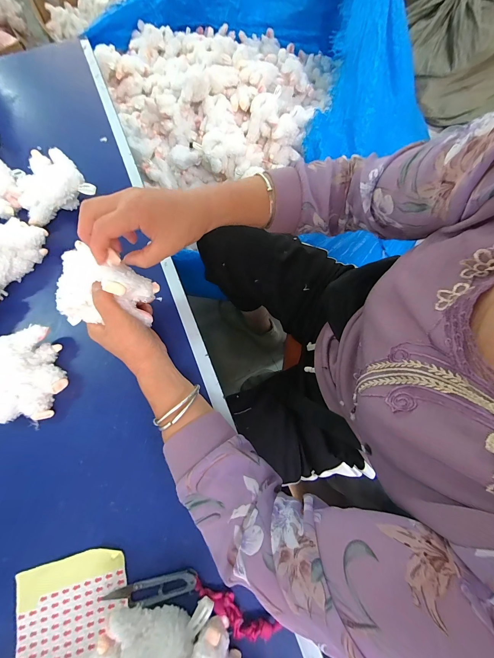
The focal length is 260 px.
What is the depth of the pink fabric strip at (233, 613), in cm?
28.5
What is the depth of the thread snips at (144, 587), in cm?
29.6
